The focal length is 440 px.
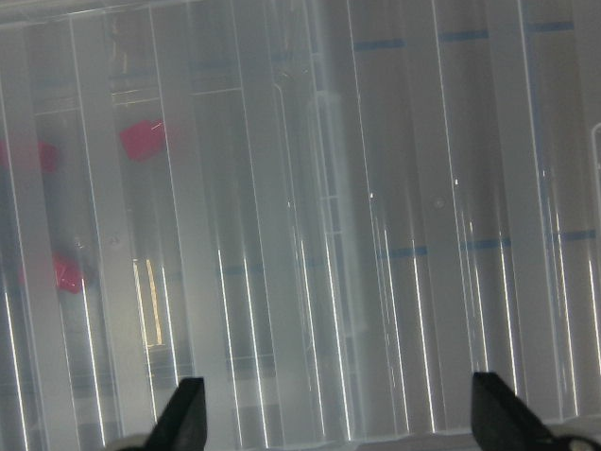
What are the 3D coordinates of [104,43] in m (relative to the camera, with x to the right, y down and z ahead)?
(-0.225, -0.210, 0.505)

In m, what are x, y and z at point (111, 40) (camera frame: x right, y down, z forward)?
(-0.216, -0.213, 0.505)

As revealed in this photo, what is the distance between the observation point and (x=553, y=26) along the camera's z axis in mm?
497

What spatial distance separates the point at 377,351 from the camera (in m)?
0.51

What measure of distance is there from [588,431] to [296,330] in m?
0.36

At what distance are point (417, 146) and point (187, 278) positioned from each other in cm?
30.6

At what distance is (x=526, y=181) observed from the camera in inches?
19.83

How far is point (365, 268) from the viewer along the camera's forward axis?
0.51m

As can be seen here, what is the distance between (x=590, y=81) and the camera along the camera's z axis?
49.9cm

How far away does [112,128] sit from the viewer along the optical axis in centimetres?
50.8

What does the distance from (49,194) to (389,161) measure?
0.40m

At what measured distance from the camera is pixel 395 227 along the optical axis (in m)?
0.51

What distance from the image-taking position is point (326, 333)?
0.51 m

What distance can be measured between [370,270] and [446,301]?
94 millimetres

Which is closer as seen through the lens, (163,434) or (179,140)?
(163,434)

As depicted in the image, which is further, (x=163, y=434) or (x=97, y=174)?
(x=97, y=174)

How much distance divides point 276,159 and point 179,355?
0.26 meters

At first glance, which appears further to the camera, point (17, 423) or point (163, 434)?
point (17, 423)

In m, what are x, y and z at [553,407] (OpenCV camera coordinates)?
(0.296, 0.214, 0.510)

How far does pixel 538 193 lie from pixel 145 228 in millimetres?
456

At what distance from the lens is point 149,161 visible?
0.51 metres
